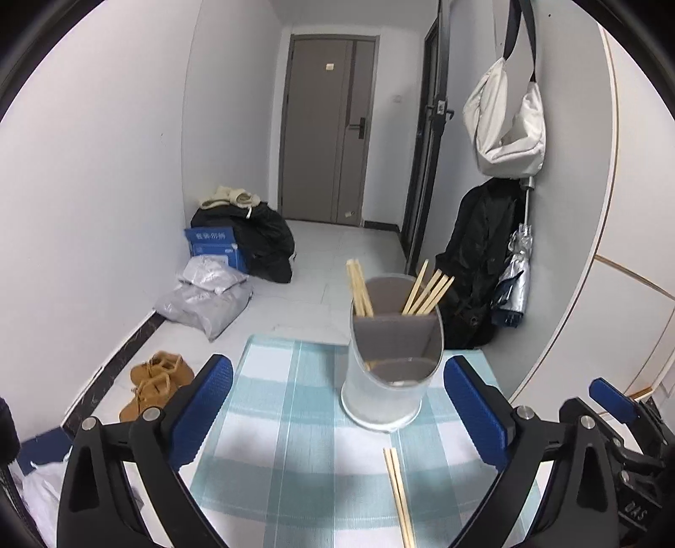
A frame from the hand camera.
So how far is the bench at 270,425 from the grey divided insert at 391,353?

0.18 m

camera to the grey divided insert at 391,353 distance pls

About 0.31 m from the camera.

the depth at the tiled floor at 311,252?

Estimated at 1.89 m.

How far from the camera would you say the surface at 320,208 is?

The depth is 2.54 m.

